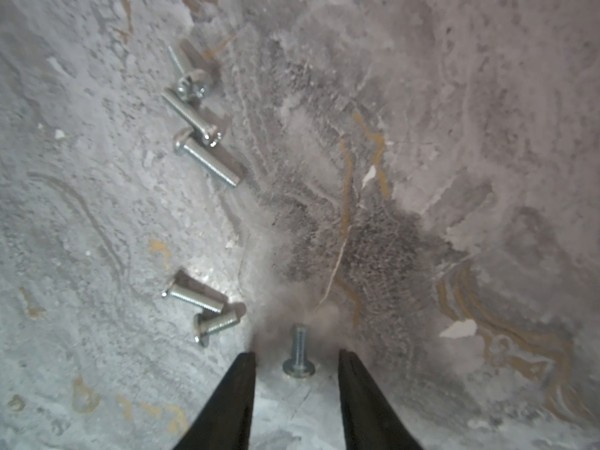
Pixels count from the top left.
### Is the gap between the camera and the spot at column 486, row 191 smaller than 5 inches?
1: No
2: Yes
2

### camera to the spot at column 99, row 32 distance pls
1: 3.3 inches
2: 0.7 inches
3: 1.5 inches
4: 7.2 inches
1

### Where along the depth axis is the spot at column 77, row 406, counting from the camera?
1: 2.7 inches
2: 4.3 inches
2

### Guess how far the spot at column 73, row 309 is from the lens.
1: 7.5 inches
2: 4.0 inches
2

### In terms of distance from the camera, does the spot at column 552, row 132 exceed the spot at column 78, row 364?
1: Yes
2: No
2

### Is the spot at column 121, row 178 more distant from the camera than 8 inches?
1: Yes
2: No
2

